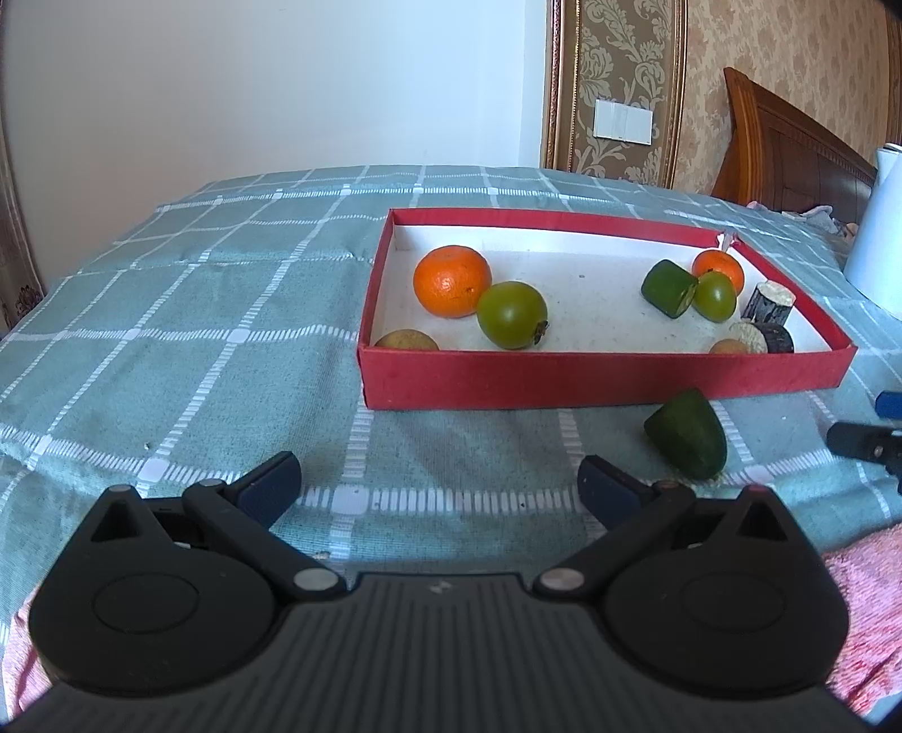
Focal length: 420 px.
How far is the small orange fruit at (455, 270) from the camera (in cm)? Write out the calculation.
Actual size ≈ 4.2 cm
Endpoints: (431, 313), (469, 248)
Apparent size = sqrt((469 - 431)^2 + (313 - 248)^2) = 75 px
Depth = focal length * actual size / apparent size = 420 * 4.2 / 75 = 23.5 cm
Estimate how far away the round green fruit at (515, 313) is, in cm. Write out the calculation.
Actual size ≈ 3.5 cm
Endpoints: (478, 321), (546, 308)
Apparent size = sqrt((546 - 478)^2 + (321 - 308)^2) = 69 px
Depth = focal length * actual size / apparent size = 420 * 3.5 / 69 = 21.3 cm
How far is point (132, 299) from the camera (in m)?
0.268
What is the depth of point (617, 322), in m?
0.244
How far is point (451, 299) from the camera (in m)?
0.221
